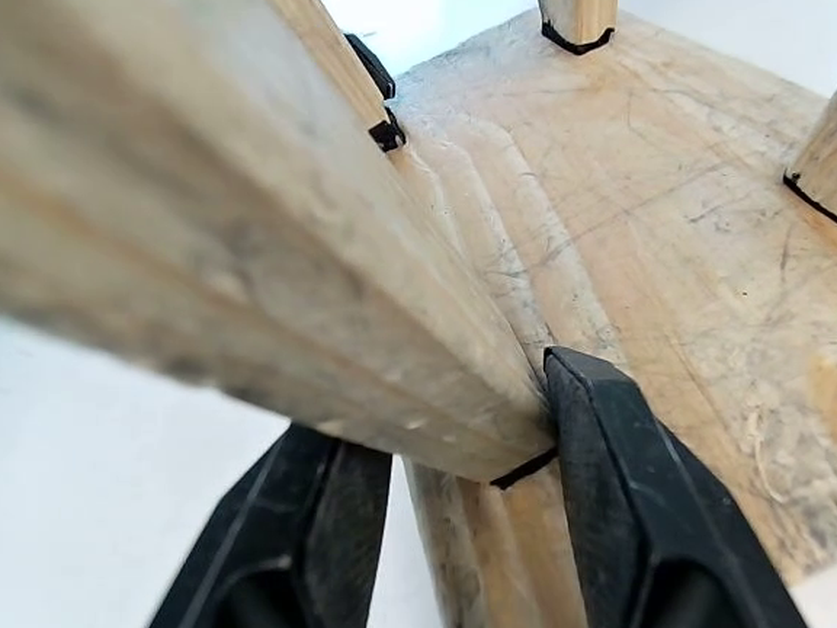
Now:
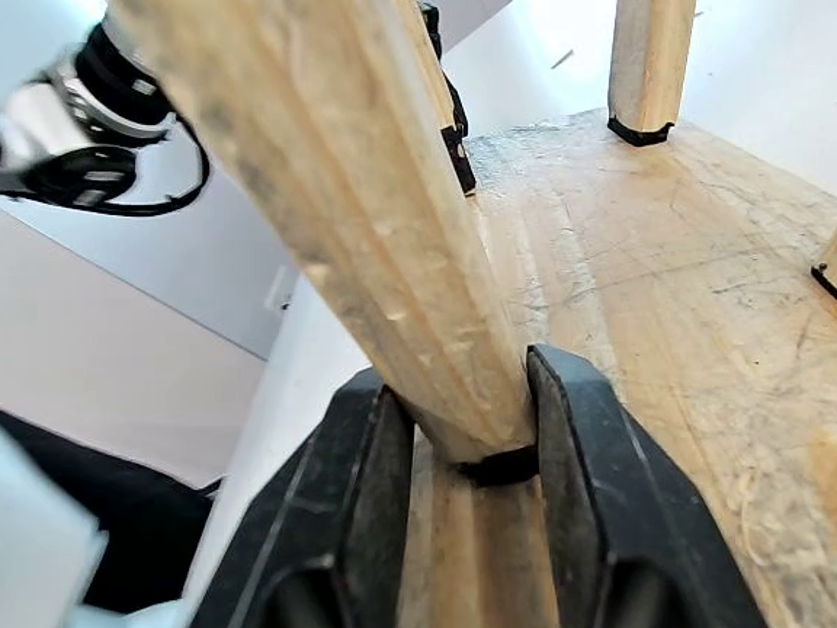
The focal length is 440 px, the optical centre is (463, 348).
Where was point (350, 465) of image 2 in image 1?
on the gripper
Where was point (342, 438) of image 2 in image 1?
on the gripper
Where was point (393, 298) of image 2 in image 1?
moved
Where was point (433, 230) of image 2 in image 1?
moved
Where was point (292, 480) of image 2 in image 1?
on the gripper
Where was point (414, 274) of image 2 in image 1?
moved
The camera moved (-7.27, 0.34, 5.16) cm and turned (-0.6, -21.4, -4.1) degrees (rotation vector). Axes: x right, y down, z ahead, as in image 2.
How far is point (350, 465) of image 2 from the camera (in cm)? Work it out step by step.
Match in image 1: it moves with the camera, so can't triangulate
Depth by eye ≈ 6.2 cm
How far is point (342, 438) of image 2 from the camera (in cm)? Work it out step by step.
Match in image 1: it moves with the camera, so can't triangulate
Depth by eye ≈ 6.6 cm
